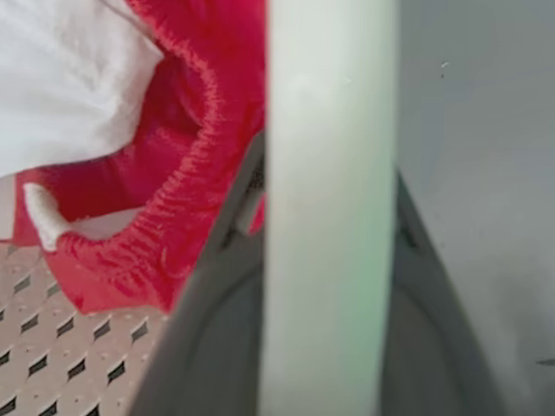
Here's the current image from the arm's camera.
Let me know whether the surface at (x=44, y=361) is farther from the camera than 9 centimetres. True or false?
True
Taking depth into account, what's the distance between the surface at (x=101, y=63) and the surface at (x=451, y=159) (cm)? Reply in plain English.
The distance separating the surface at (x=101, y=63) and the surface at (x=451, y=159) is roughly 30.8 centimetres.
From the camera's point of view, how much farther is the surface at (x=474, y=28) than the surface at (x=58, y=367) (cm)? Reply in plain English.
The depth gap between the surface at (x=58, y=367) and the farther surface at (x=474, y=28) is 21.2 centimetres.
From the camera, how far is the surface at (x=101, y=63) (cm)? Reply in plain English.
Measured from the camera, the surface at (x=101, y=63) is 18.6 centimetres away.
depth from camera for the surface at (x=82, y=353)
Answer in cm. Reply in plain English.
The range from the camera to the surface at (x=82, y=353) is 21.8 centimetres.
distance camera the surface at (x=451, y=159)
Answer in cm. Reply in plain English.
The range from the camera to the surface at (x=451, y=159) is 45.0 centimetres.
